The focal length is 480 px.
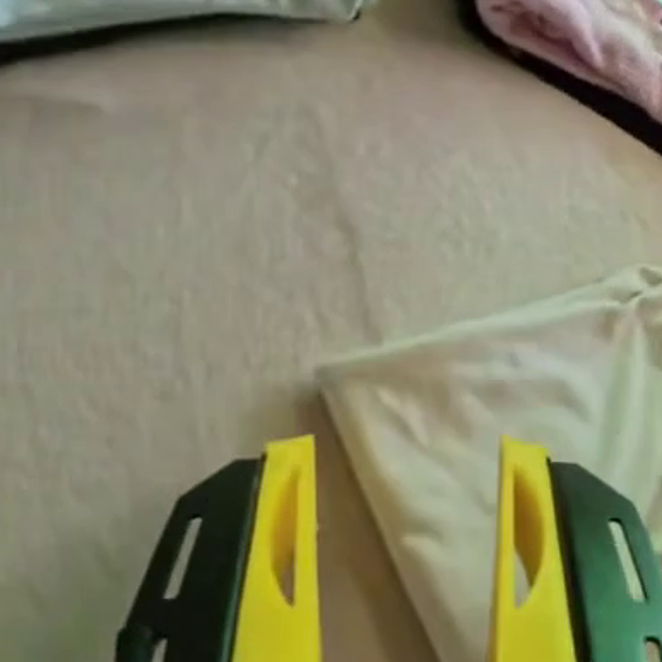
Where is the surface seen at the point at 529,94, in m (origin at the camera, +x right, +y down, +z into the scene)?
(0.135, -0.178, 0.316)

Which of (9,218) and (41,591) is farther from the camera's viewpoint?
(9,218)

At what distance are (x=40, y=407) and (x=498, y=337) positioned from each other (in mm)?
197

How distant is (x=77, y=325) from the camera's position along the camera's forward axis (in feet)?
0.58

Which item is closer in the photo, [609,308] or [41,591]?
[41,591]

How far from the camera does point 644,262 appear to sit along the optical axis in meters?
0.28

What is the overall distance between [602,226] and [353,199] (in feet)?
0.55

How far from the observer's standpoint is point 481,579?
0.556 feet

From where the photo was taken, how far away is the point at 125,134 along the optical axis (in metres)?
0.22

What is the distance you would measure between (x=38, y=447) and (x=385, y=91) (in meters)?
0.25

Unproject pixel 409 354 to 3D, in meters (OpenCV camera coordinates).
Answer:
(0.034, 0.010, 0.205)

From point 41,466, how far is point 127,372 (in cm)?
4.6

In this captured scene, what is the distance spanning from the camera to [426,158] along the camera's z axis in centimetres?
25.8

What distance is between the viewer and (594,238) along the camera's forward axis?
27.2cm

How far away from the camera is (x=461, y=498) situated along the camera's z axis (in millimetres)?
183

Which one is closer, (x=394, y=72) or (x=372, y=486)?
(x=372, y=486)

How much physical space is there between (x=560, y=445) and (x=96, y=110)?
279 mm

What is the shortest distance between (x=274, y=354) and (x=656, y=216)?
0.30 meters

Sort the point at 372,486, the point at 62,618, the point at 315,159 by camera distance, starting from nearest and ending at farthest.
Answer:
the point at 62,618, the point at 372,486, the point at 315,159

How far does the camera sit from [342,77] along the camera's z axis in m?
0.27

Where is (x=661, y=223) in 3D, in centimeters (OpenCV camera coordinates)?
(24.0, -9.3, 30.6)

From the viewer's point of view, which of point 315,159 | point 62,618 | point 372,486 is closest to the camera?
point 62,618

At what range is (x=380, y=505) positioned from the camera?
6.89 inches
